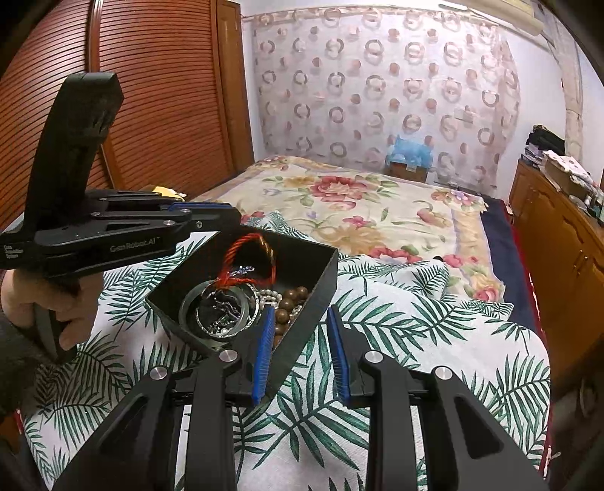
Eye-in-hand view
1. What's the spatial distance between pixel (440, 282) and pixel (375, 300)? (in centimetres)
35.7 centimetres
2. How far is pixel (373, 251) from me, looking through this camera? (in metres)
0.699 metres
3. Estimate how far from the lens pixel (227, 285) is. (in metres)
0.216 metres
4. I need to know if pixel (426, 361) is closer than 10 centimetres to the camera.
no
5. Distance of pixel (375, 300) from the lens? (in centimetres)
21.7 centimetres
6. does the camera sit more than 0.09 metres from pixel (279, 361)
yes
